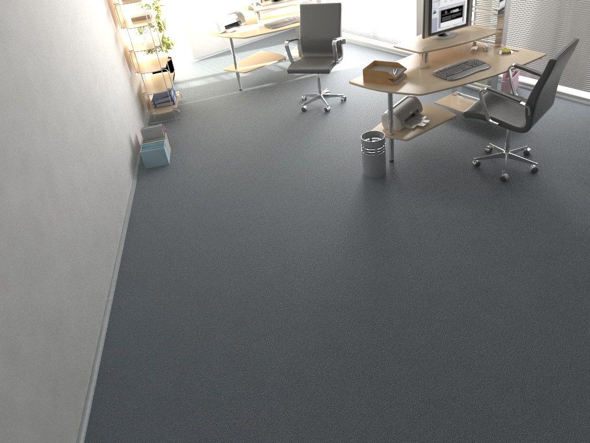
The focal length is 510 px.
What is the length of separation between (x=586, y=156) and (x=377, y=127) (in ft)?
5.96

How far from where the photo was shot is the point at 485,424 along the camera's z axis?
2.57 m

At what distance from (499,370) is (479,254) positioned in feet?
3.25

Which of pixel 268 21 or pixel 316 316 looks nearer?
pixel 316 316

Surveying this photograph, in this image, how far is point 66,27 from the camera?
12.9 feet

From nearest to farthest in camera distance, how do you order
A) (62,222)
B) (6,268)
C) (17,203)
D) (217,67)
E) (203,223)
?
(6,268) < (17,203) < (62,222) < (203,223) < (217,67)

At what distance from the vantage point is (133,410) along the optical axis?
2902 mm

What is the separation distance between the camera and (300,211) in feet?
14.1

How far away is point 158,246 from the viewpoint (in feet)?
13.6

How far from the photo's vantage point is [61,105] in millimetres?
3517

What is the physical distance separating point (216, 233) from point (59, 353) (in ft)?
5.49

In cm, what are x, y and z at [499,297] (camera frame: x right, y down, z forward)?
(130, 48, 323)

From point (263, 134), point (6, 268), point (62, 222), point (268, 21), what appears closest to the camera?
point (6, 268)

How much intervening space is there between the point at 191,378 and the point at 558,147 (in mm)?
3718

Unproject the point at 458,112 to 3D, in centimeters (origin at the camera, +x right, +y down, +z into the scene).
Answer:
(173, -115, 539)

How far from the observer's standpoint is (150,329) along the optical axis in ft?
11.2

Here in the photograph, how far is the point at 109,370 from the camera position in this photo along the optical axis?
3168 millimetres

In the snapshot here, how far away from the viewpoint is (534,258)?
3.48 meters

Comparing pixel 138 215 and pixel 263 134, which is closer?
pixel 138 215

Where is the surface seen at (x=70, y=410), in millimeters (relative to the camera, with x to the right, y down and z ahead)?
(-1212, 1016, 2752)

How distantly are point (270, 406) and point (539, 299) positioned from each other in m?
1.77

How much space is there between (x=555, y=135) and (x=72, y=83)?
13.8 feet

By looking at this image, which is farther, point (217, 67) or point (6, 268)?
point (217, 67)
